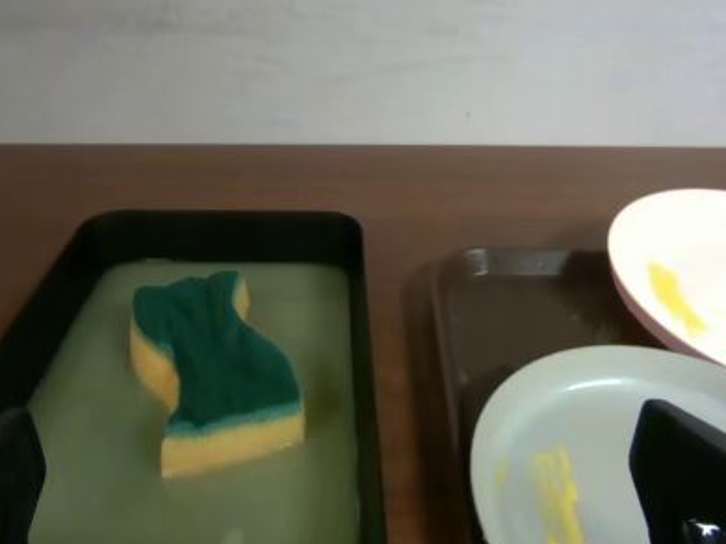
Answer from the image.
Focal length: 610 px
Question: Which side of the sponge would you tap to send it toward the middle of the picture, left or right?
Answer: left

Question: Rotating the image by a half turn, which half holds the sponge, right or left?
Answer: right

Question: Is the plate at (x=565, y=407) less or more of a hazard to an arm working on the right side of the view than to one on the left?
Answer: more

